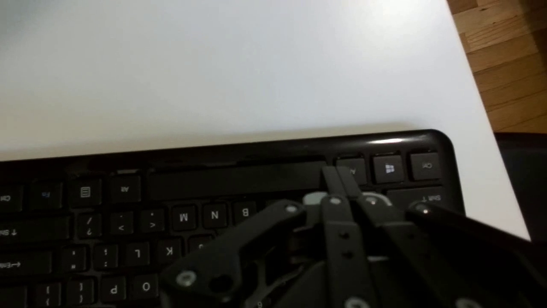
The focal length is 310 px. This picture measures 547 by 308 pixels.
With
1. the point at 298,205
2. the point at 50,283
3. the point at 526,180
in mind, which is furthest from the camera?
the point at 526,180

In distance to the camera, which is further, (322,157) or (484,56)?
(484,56)

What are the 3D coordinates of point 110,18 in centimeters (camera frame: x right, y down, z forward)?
(-11.4, -9.5, 21.8)

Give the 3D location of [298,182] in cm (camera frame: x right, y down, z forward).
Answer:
(1.4, 1.7, 19.4)

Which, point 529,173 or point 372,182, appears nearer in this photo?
point 372,182

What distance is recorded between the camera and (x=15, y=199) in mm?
191

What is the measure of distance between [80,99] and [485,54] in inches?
43.91

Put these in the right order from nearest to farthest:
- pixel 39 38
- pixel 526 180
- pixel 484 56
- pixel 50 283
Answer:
1. pixel 50 283
2. pixel 39 38
3. pixel 526 180
4. pixel 484 56

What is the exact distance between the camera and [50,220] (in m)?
0.189

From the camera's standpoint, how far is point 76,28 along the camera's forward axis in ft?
0.712

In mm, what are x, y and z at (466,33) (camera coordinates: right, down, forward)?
(589, -376, 966)

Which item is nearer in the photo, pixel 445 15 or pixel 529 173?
pixel 445 15

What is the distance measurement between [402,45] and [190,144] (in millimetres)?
162

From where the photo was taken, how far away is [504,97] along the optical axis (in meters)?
0.963

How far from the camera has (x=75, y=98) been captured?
21.4 cm

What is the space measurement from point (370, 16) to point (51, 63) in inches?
8.80

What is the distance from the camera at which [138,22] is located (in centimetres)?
21.8

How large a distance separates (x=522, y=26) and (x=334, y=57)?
109.9cm

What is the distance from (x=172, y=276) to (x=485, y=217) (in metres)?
0.212

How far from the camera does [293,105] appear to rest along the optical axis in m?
0.216

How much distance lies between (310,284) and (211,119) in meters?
0.151

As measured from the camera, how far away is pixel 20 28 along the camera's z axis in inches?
8.50

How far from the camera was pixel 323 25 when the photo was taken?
8.68 inches
